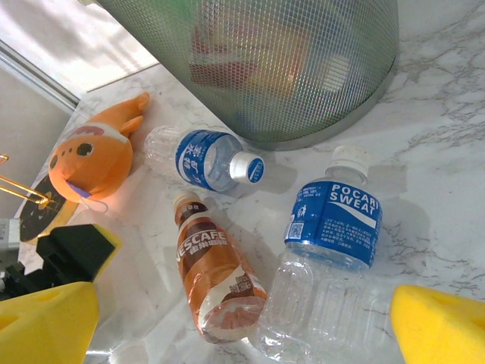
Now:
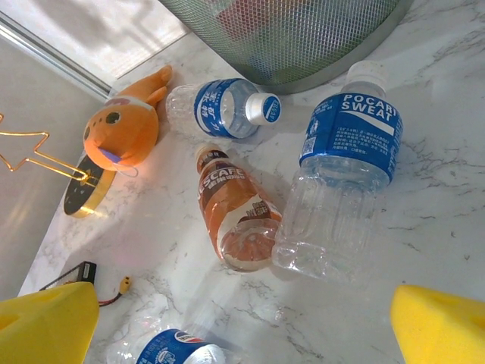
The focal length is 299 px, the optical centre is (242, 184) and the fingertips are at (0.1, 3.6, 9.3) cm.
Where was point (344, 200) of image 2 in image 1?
[329, 293]
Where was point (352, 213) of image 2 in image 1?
[337, 308]
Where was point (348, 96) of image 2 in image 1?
[336, 186]
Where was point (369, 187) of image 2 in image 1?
[352, 279]
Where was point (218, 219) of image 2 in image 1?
[201, 294]
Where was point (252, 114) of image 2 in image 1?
[236, 173]
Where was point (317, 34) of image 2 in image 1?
[305, 107]
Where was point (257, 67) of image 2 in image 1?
[242, 123]
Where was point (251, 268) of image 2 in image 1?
[230, 338]
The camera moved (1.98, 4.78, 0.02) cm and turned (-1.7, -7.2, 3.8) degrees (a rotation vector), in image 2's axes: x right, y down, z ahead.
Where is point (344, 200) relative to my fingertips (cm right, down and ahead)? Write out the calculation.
Match in image 1: (329, 293)
Lens distortion: small
Corrected for the turn = (329, 293) rotated by (1.7, 7.2, -3.8) degrees = (378, 280)
Parallax in y = 280 - 200 = 80 px
Pixels from centre = 280 - 184 = 96 px
Depth = (focal length * move down - pixels from centre * move ahead) / parallax = (299 * 4.78 - 96 * 0.02) / 80 = (1429.22 - 1.92) / 80 = 1427.3 / 80 = 17.8 cm
Right of the camera = (x - centre x) * depth / focal length = (344 - 242) * 17.8 / 299 = 6.1 cm
Down from the camera = (y - centre y) * depth / focal length = (200 - 184) * 17.8 / 299 = 1.0 cm
Offset = (right, down, depth) - fingertips = (6.1, 1.0, 17.8) - (0.1, 3.6, 9.3) = (6.0, -2.6, 8.5) cm
Between the fingers? no
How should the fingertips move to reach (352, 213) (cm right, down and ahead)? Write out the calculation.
Match in image 1: (337, 308)
Lens distortion: small
Corrected for the turn = (337, 308) rotated by (1.7, 7.2, -3.8) degrees = (387, 296)
Parallax in y = 296 - 213 = 83 px
Pixels from centre = 296 - 184 = 112 px
Depth = (focal length * move down - pixels from centre * move ahead) / parallax = (299 * 4.78 - 112 * 0.02) / 83 = (1429.22 - 2.24) / 83 = 1426.98 / 83 = 17.2 cm
Right of the camera = (x - centre x) * depth / focal length = (352 - 242) * 17.2 / 299 = 6.3 cm
Down from the camera = (y - centre y) * depth / focal length = (213 - 184) * 17.2 / 299 = 1.7 cm
Offset = (right, down, depth) - fingertips = (6.3, 1.7, 17.2) - (0.1, 3.6, 9.3) = (6.2, -1.9, 7.9) cm
Between the fingers? no
